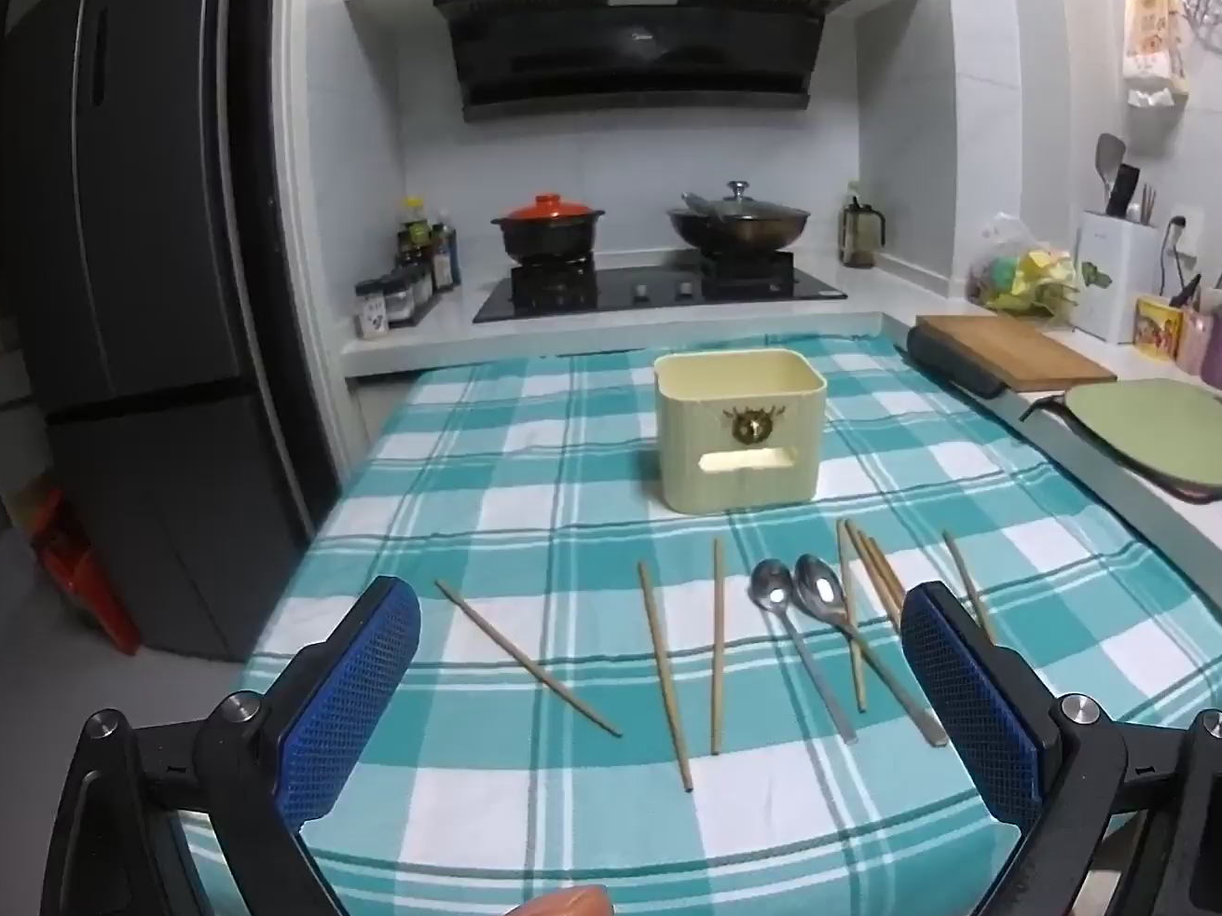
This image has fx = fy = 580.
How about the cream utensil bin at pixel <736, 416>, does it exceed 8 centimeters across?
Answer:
yes
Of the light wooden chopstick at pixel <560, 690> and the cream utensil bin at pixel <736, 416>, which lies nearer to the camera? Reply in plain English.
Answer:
For the light wooden chopstick at pixel <560, 690> versus the cream utensil bin at pixel <736, 416>, closer to the camera is the light wooden chopstick.
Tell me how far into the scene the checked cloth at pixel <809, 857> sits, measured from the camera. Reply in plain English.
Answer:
The camera sees the checked cloth at pixel <809, 857> at a depth of 24.1 centimeters.
